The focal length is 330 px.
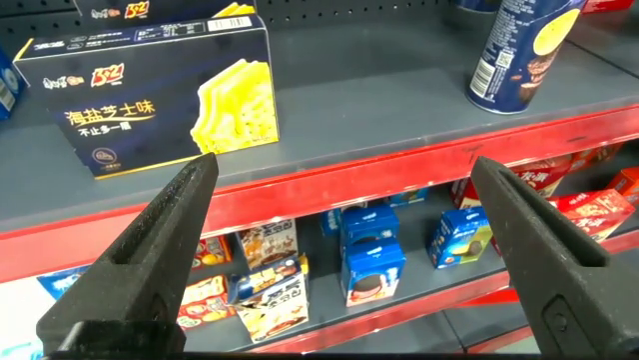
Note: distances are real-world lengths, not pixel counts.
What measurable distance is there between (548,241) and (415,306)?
0.583 meters

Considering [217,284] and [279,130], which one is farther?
[217,284]

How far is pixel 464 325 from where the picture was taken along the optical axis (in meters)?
0.931

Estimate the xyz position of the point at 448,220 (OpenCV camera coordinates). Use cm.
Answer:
(23.2, 6.1, 57.8)

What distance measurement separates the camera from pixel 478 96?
1.127ft

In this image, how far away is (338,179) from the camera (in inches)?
11.34

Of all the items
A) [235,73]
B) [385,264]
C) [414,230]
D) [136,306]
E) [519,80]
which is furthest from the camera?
[414,230]

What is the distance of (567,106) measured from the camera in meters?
0.347

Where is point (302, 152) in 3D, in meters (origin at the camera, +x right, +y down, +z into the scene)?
(-0.015, -0.030, 0.293)

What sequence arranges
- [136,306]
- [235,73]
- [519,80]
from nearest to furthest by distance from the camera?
1. [136,306]
2. [235,73]
3. [519,80]

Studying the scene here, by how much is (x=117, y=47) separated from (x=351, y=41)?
31.2 centimetres

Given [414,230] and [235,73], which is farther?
[414,230]

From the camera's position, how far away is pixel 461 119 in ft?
1.095

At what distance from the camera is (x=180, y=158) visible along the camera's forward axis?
0.278m

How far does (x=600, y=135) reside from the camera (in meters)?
0.368

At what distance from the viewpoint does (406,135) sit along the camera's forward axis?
314 millimetres

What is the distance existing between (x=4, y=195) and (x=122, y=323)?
28.1cm

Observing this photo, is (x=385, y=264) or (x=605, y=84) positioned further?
(x=385, y=264)

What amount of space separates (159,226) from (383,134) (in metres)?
0.255

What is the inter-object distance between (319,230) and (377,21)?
415 mm

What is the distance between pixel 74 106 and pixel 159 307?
0.695ft

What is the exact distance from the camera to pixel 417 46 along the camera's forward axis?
43.9cm

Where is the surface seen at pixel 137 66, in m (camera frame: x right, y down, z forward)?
(-0.124, -0.082, 0.220)
